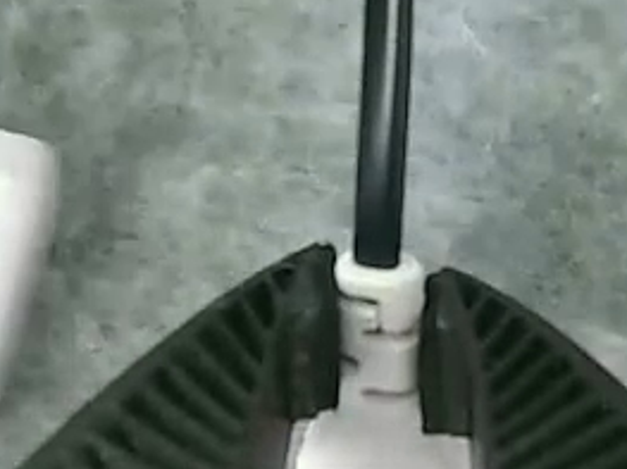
- From this vantage point, how far off is pixel (559, 227) in centimeters?
- 15.7 cm
- Relative to the camera, is pixel (604, 160) nearer than pixel (48, 460)?
- No
- What is the true 3D distance from pixel (604, 160) to pixel (559, 227) in centimeters?
- 1.2 cm
- Quick one: depth of pixel (590, 320) in centimeters?
- 15.9 cm
- Give the depth of pixel (48, 5) relative to the camera. I need it in centimeters.
- 16.0 cm
- what depth is pixel (318, 172) at
I need it in centimeters.
- 16.0 cm
- How far away does pixel (492, 15) sit from the point where this was shot in centimeters?
- 15.2 cm
